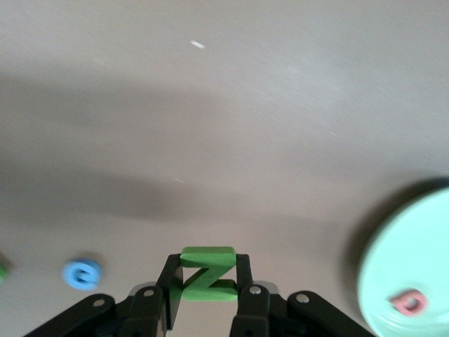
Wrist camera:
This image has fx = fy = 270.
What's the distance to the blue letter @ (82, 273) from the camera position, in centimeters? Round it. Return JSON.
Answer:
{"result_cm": 27}
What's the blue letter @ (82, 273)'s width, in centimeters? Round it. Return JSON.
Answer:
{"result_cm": 4}
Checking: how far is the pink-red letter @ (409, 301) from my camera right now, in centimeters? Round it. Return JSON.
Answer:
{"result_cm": 30}
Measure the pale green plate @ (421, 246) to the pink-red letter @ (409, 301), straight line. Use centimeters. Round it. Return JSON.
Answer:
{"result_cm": 7}
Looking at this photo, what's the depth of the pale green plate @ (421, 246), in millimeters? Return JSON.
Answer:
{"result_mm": 286}
